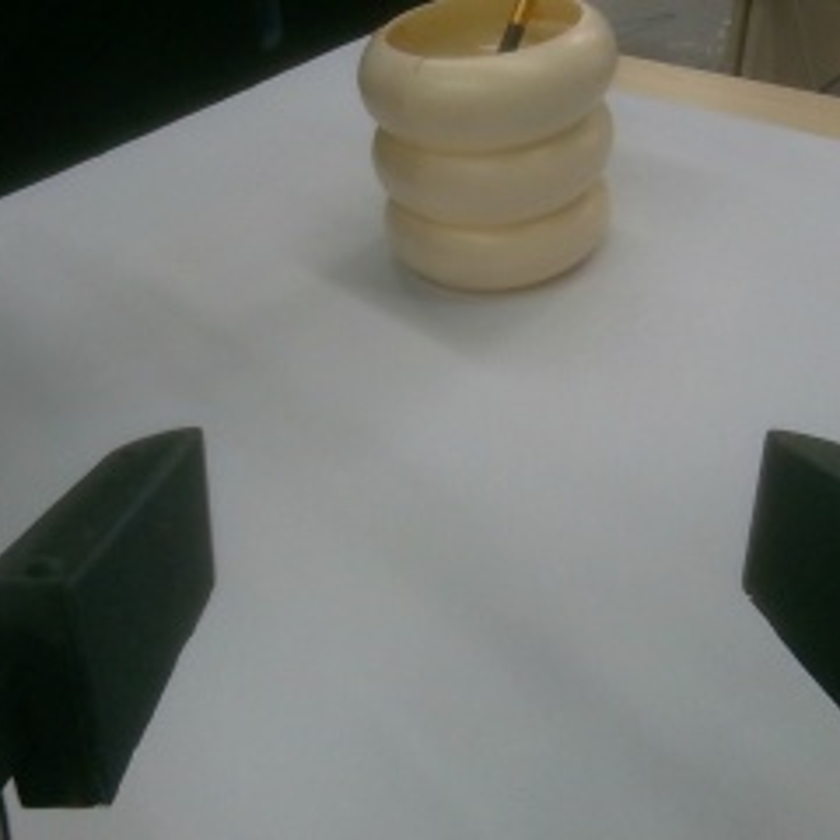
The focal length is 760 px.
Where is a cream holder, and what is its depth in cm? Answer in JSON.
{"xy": [495, 134], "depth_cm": 28.0}
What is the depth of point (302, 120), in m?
0.500
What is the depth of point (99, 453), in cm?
29.5
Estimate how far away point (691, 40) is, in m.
2.172
